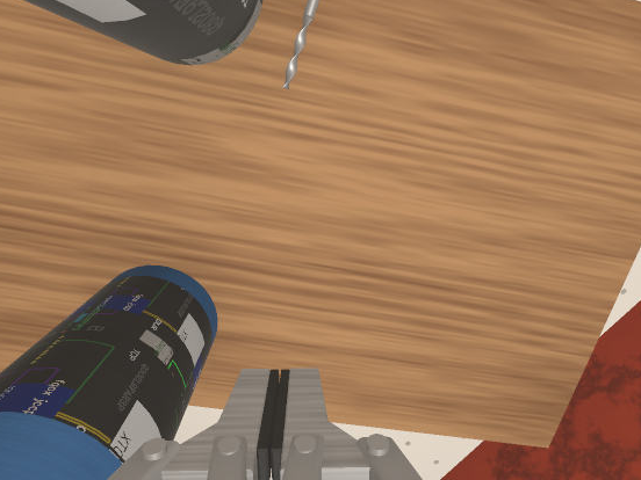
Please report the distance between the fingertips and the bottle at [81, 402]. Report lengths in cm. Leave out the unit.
5.5
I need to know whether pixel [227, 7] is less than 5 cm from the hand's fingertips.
no
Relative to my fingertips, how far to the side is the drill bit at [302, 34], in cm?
right: 0.6
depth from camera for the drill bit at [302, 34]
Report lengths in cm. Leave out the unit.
17.0
